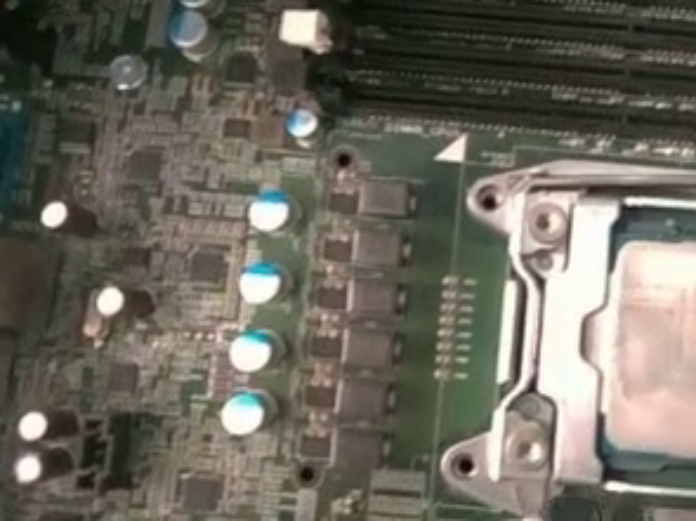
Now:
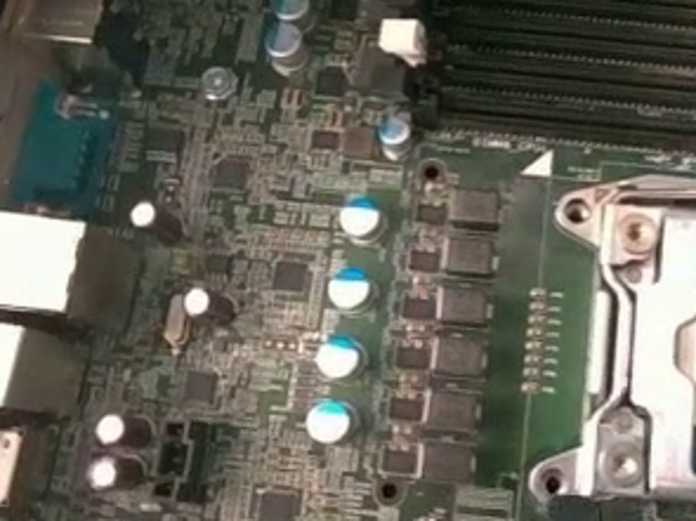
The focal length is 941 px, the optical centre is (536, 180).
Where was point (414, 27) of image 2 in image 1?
[315, 18]
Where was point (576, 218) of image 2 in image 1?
[490, 204]
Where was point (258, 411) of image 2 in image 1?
[179, 400]
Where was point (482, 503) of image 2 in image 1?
[396, 485]
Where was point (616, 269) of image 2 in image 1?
[526, 258]
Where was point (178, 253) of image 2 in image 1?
[95, 246]
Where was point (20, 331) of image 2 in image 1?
out of view
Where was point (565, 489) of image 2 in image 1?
[475, 471]
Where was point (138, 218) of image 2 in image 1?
[48, 218]
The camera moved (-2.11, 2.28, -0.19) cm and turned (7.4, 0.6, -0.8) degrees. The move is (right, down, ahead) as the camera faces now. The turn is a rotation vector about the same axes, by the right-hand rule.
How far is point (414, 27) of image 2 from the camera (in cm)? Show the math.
In image 1: (315, 18)
Lens distortion: small
With the camera's turn undone = (315, 18) rotated by (-7.4, -0.6, 0.8) degrees = (309, 138)
Parallax in y = 138 - 27 = 111 px
Pixels from centre = 138 - 180 = -42 px
Depth = (focal length * move down - pixels from centre * move ahead) / parallax = (941 * 2.28 - (-42) * (-0.19)) / 111 = (2145.48 - 7.98) / 111 = 2137.5 / 111 = 19.3 cm
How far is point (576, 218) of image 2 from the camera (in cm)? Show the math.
In image 1: (490, 204)
Lens distortion: small
With the camera's turn undone = (490, 204) rotated by (-7.4, -0.6, 0.8) degrees = (478, 326)
Parallax in y = 326 - 218 = 108 px
Pixels from centre = 326 - 180 = 146 px
Depth = (focal length * move down - pixels from centre * move ahead) / parallax = (941 * 2.28 - 146 * (-0.19)) / 108 = (2145.48 - (-27.74)) / 108 = 2173.22 / 108 = 20.1 cm
